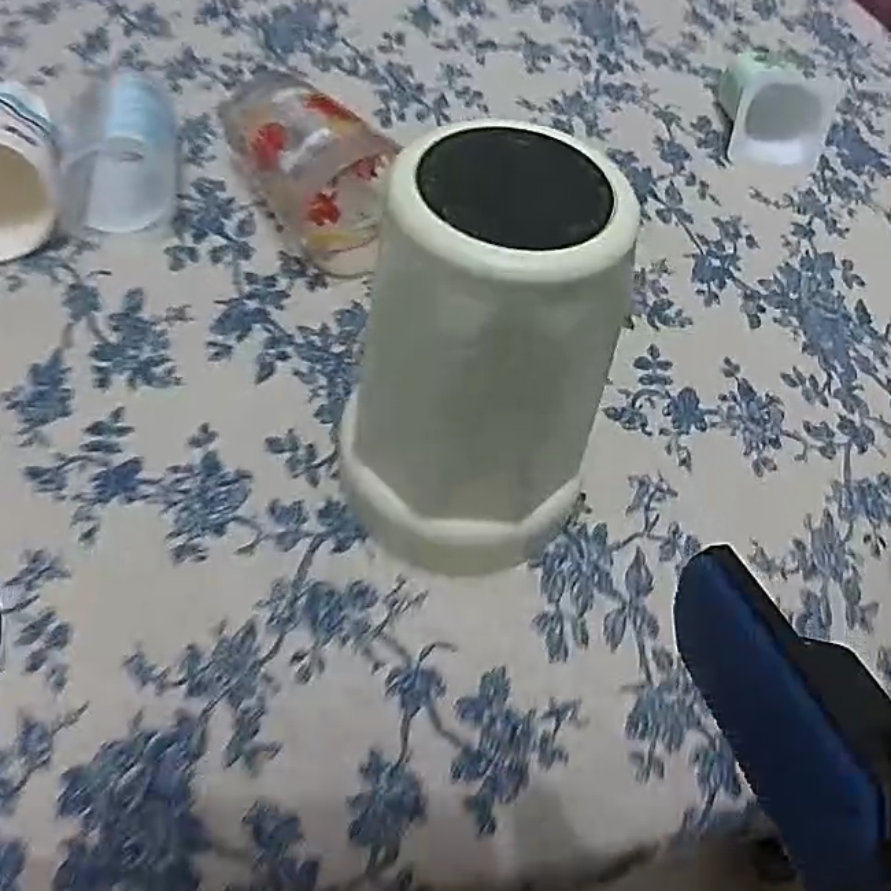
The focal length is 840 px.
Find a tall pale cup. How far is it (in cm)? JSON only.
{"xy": [487, 352], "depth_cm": 21.4}
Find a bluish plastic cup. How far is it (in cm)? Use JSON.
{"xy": [124, 161], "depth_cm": 37.8}
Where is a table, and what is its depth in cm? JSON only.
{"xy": [206, 764], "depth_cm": 23.5}
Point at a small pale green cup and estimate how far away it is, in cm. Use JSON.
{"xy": [775, 113], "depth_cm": 44.0}
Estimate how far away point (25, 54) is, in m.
0.539
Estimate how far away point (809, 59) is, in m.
0.568
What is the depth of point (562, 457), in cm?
25.6
